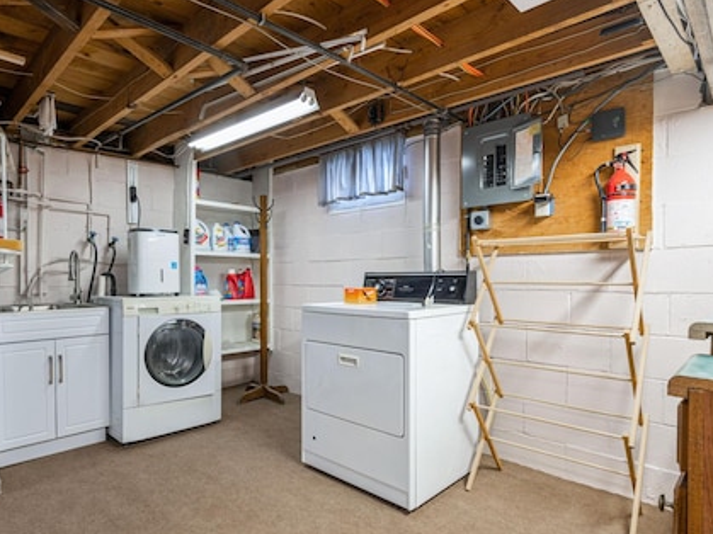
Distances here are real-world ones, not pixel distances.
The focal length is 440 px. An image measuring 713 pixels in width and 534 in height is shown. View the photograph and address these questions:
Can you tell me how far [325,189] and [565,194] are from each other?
1863 mm

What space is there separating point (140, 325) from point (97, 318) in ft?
0.99

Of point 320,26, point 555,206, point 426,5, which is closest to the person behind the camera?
point 426,5

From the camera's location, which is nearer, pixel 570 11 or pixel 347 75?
pixel 570 11

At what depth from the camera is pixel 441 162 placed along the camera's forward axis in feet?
10.5

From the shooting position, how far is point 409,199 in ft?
11.2

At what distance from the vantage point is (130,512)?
209 cm

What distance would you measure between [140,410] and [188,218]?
1643 millimetres

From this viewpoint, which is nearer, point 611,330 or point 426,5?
point 426,5

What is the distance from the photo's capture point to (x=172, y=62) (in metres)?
2.38

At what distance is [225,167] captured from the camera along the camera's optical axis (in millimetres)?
4472

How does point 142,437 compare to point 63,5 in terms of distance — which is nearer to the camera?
point 63,5

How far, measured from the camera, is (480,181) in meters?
2.89

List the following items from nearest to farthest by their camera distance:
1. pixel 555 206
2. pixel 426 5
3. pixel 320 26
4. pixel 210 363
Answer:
1. pixel 426 5
2. pixel 320 26
3. pixel 555 206
4. pixel 210 363

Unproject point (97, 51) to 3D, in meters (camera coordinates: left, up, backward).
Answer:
(1.50, 1.24, -2.52)

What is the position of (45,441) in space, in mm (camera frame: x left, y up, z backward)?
(2039, -1141, -2714)

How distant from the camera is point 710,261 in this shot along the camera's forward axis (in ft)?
7.39

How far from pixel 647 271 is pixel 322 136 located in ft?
7.75

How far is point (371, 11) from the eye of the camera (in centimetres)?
206

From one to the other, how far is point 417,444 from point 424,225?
1496 mm

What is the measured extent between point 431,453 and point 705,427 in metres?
1.62

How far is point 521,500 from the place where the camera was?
2339mm

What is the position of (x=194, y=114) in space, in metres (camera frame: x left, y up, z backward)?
(1.14, 1.05, -3.07)
